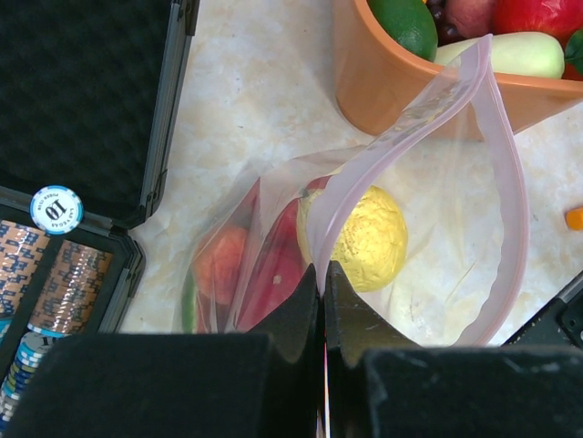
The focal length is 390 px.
> Does the point at <524, 328> lie beyond 700 mm of the camera? Reply YES or NO.
NO
> I want the one farther from the camera, the point at <127, 29> or the point at <543, 179>.
the point at <543, 179>
> Please report the distance between the lens and the point at <312, 151>.
438 mm
> distance from camera to the point at <333, 150>?
437 mm
